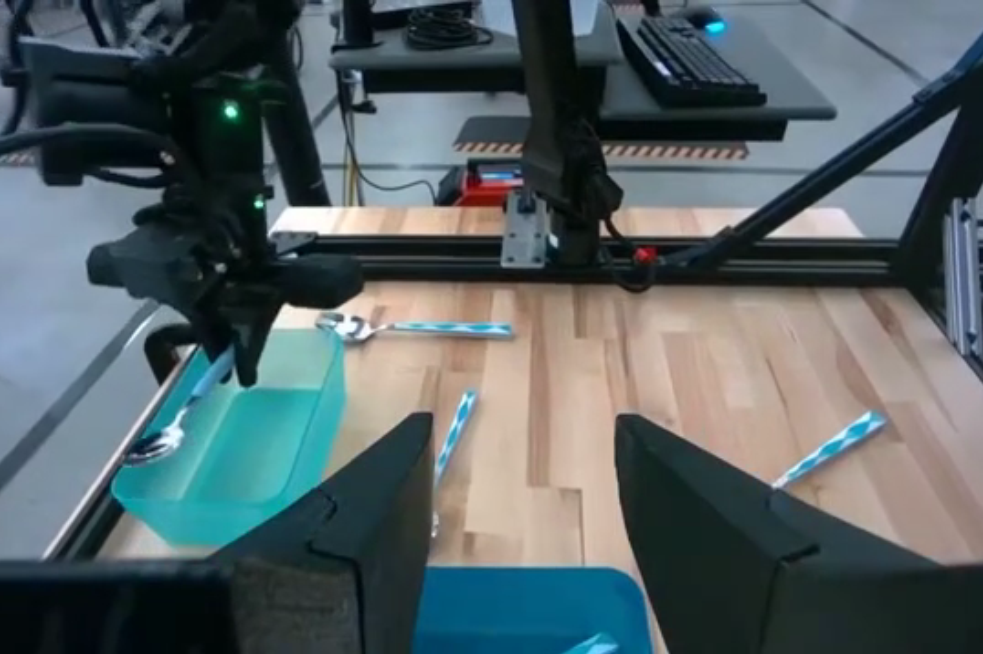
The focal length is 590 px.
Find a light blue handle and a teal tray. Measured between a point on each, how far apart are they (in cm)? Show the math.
Light blue handle: pixel (465, 408), depth ≈ 52.4 cm
Teal tray: pixel (251, 459), depth ≈ 49.9 cm
Gap across the image ≈ 18.5 cm
Depth gap = 52.4 - 49.9 = 2.5 cm
Total distance = sqrt(gap across the image^2 + depth gap^2) = sqrt(18.5^2 + 2.5^2) = 18.7 cm
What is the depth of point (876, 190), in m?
2.557
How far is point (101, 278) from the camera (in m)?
0.394
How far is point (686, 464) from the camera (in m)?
0.083
